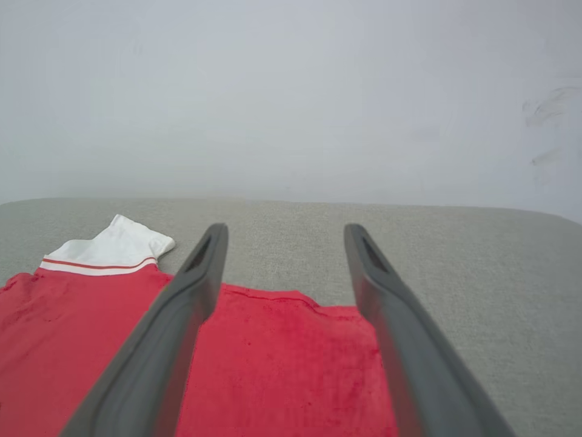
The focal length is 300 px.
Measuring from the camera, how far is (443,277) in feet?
1.03

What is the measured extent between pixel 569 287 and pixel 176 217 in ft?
1.63

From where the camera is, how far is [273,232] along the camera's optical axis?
40.4cm

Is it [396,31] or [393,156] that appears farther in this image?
[393,156]

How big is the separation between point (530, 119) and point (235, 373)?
602 millimetres

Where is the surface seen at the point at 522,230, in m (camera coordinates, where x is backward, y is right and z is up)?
(-0.383, 0.297, -0.015)

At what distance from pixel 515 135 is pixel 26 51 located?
0.98 m

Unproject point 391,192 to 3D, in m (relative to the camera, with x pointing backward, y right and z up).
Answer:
(-0.615, 0.206, 0.054)

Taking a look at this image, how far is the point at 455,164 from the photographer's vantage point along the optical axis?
1.852 feet

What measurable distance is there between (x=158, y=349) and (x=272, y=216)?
38.4 centimetres

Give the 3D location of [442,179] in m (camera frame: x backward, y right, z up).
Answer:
(-0.584, 0.294, 0.076)

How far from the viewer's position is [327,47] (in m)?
0.50

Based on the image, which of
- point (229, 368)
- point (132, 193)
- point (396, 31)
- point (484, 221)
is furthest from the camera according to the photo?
point (132, 193)

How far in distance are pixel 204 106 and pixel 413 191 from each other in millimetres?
453

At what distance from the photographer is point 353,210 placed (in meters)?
0.45

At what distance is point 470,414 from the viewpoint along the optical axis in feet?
0.18

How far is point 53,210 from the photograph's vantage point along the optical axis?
20.85 inches

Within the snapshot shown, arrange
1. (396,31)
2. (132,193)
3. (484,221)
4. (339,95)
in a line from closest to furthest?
(484,221) < (396,31) < (339,95) < (132,193)

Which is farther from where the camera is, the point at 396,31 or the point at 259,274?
the point at 396,31

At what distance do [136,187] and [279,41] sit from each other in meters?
0.48

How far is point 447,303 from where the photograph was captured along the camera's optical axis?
0.936 feet

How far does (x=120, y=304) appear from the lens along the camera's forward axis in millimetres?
302
